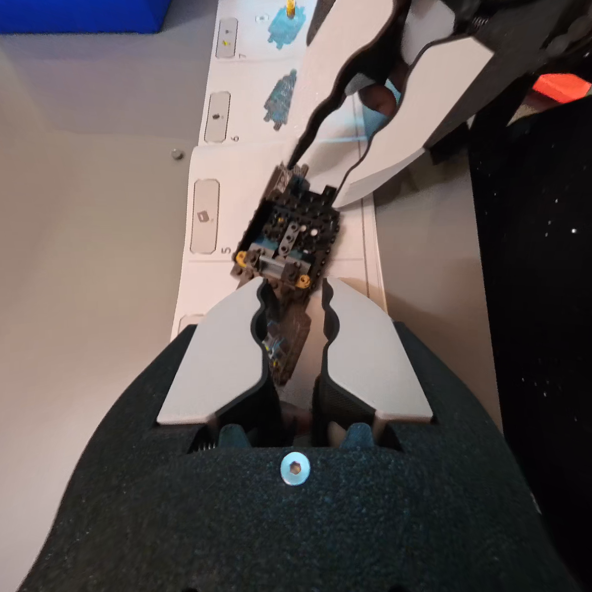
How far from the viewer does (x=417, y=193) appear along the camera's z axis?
17.1 cm

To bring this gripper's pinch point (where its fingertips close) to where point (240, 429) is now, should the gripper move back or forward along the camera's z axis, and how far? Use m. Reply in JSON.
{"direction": "back", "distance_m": 0.084}

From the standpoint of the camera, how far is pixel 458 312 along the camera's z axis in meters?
0.145

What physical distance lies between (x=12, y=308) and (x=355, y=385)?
223 millimetres

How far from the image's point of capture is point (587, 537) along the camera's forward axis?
0.114 metres

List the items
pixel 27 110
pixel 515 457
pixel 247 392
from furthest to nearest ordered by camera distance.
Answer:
pixel 27 110
pixel 515 457
pixel 247 392

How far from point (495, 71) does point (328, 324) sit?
13.3 cm

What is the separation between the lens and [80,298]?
0.532 feet

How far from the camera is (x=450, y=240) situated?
0.522ft

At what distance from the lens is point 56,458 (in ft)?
0.441

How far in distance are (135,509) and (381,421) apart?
54 millimetres

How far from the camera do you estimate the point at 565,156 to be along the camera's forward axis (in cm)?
15.7

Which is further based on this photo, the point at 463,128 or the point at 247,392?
the point at 463,128

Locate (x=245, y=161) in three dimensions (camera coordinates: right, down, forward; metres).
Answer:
(-0.038, -0.101, 0.186)

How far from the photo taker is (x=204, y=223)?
0.569 ft

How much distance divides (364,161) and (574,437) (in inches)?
6.89

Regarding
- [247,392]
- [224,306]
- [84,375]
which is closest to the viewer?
[247,392]

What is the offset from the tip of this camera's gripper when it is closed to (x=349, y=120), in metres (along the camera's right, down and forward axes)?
(0.041, -0.128, 0.048)

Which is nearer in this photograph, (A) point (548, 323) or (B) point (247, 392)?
(B) point (247, 392)

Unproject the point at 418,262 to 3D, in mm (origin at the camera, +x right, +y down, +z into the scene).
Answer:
(77, -21, 156)

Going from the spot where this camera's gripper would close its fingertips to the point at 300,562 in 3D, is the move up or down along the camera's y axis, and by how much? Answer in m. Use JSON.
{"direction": "down", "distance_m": 0.050}

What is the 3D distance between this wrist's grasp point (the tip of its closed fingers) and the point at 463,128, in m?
0.173

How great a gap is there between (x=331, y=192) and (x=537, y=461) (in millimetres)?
185

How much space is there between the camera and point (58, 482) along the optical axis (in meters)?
0.131

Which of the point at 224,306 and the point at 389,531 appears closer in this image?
the point at 389,531

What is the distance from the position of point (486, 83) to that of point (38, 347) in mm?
279

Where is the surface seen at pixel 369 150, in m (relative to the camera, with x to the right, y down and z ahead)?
(0.040, -0.079, 0.134)
